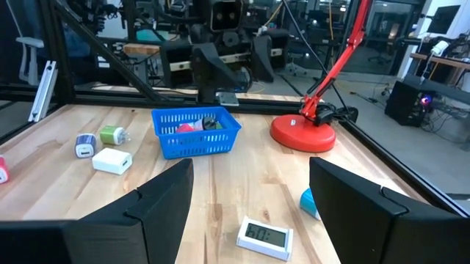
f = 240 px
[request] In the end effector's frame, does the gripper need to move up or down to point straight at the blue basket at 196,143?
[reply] It's down.
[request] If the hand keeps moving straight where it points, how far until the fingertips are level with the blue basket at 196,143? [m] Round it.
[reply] Approx. 0.29 metres.
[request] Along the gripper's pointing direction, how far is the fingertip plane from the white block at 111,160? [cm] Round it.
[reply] 24 centimetres along the approach axis.
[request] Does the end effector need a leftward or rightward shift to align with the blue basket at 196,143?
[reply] That's left.
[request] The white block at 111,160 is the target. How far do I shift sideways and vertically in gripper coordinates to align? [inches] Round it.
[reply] It's 8 inches left and 5 inches down.
